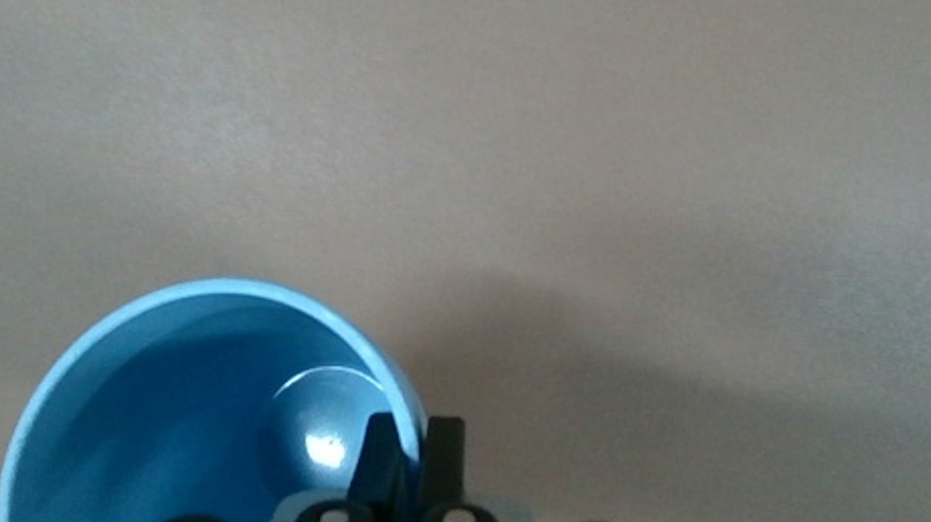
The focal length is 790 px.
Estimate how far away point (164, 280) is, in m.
0.311
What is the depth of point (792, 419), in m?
0.296
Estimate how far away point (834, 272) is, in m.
0.296
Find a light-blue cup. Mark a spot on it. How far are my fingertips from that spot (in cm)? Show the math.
Where the fingertips would meet: at (416, 493), depth ≈ 16.4 cm
Light-blue cup: at (219, 399), depth ≈ 21.5 cm
Ahead = object depth − fingertip depth = 21.5 − 16.4 = 5.1 cm
Right of the fingertips ≈ -5.7 cm
Down from the fingertips ≈ -0.7 cm
Distance = √(ahead² + right² + down²) = √(5.1² + (-5.7)² + (-0.7)²) = 7.7 cm
